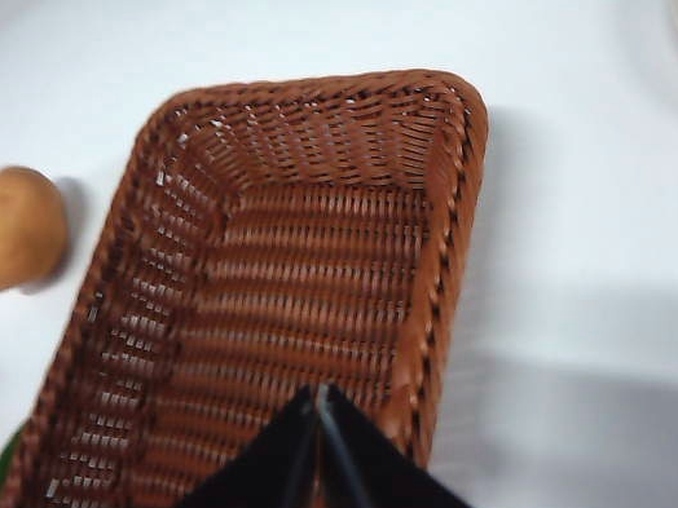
In the gripper's forward direction, the gap from the tips to the tan potato at [12, 230] measures 25.3 centimetres.
In the gripper's forward direction, the gap from the tips to the basket at [281, 250] measures 21.7 centimetres.
The horizontal offset in the image from the tool tip to the tan potato at [12, 230] is 19.3 centimetres left.
Relative to the gripper, the basket at [281, 250] is on the left.
